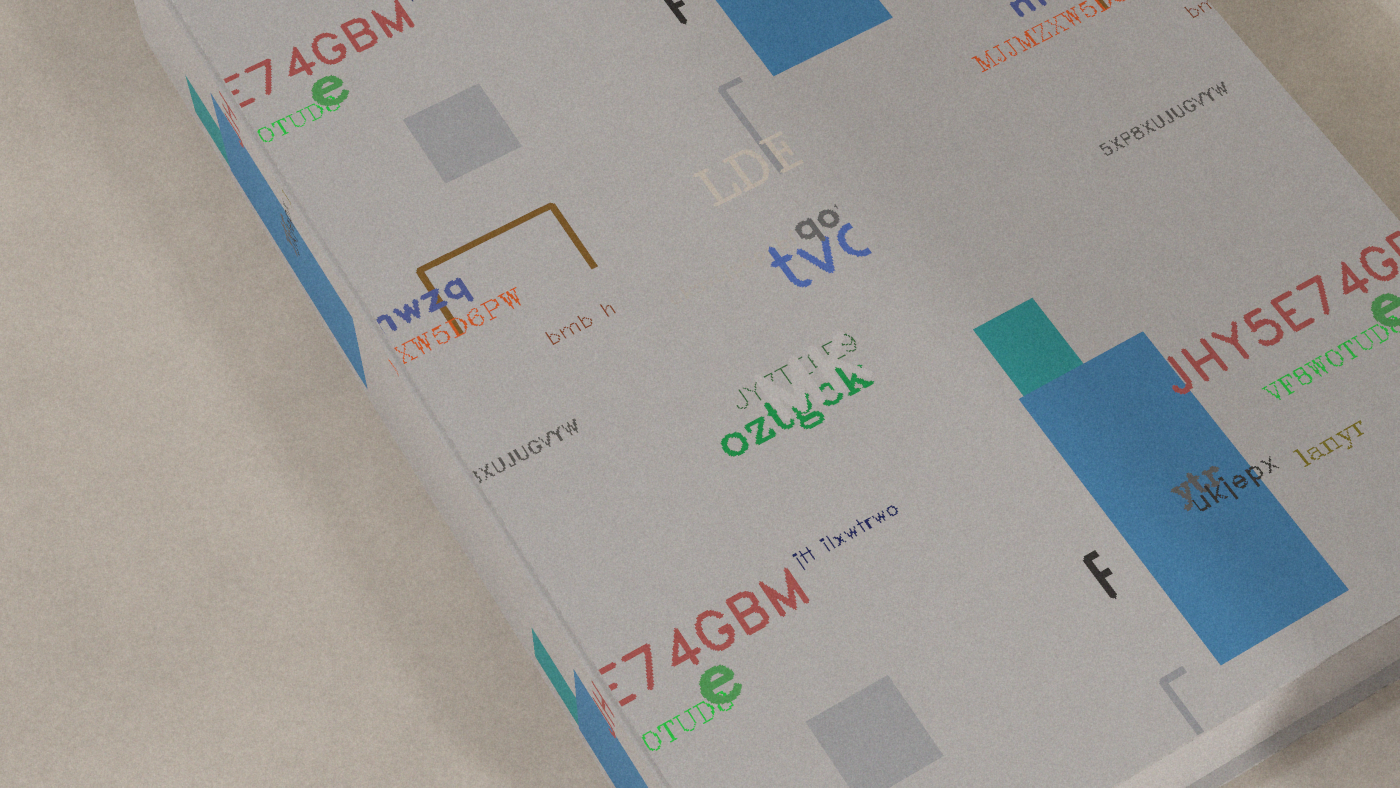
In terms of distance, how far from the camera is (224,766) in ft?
1.10

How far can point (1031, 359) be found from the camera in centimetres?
33.2

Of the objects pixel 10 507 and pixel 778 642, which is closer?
pixel 778 642

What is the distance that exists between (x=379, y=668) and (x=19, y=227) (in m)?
0.09

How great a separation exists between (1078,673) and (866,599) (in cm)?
2.6

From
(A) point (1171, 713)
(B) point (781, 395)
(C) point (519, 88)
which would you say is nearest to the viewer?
(A) point (1171, 713)

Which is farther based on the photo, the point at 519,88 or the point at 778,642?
the point at 519,88

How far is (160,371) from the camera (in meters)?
0.36

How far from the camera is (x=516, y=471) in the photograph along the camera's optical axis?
0.32m

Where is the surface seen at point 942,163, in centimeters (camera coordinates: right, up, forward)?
(3.2, 3.0, 34.7)

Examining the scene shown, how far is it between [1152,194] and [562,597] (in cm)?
9.4

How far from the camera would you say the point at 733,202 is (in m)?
0.34

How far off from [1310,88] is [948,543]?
0.11m

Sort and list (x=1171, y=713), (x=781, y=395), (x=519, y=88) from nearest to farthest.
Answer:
(x=1171, y=713) → (x=781, y=395) → (x=519, y=88)

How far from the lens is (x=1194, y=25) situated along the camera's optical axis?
358 millimetres

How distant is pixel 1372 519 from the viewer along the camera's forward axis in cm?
32.2

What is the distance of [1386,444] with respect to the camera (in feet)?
1.07

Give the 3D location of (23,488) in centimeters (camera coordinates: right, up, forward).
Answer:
(-9.0, -1.3, 35.6)

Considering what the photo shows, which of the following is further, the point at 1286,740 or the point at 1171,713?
the point at 1286,740

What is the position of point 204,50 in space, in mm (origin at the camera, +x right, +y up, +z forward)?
(-66, 46, 356)

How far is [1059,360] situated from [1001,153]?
32 mm

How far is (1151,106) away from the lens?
35.1 centimetres

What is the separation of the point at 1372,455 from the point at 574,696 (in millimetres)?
102
